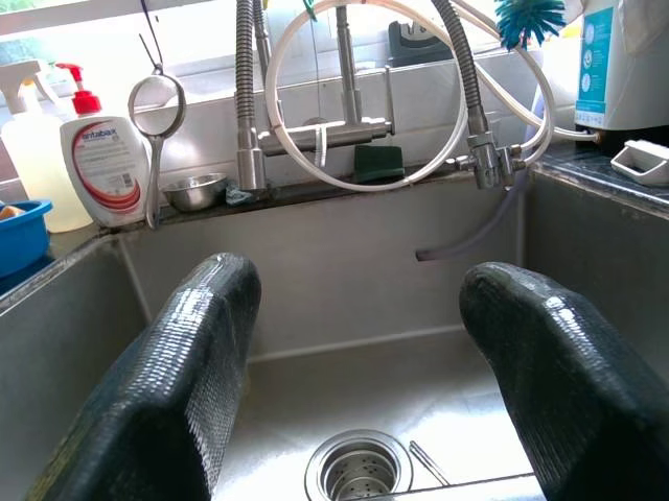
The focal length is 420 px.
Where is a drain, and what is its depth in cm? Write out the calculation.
Pixel: (361, 463)
Edges: (306, 472), (408, 456)
Size in pixels = √((408 - 306)² + (472 - 456)²) = 103 px
Physical size ≈ 10.4 cm
Depth = focal length × physical size / size in pixels = 420 × 10.4 / 103 = 42.4 cm
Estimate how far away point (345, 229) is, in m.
0.54
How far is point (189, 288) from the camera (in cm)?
7.6
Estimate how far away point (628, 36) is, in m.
0.39
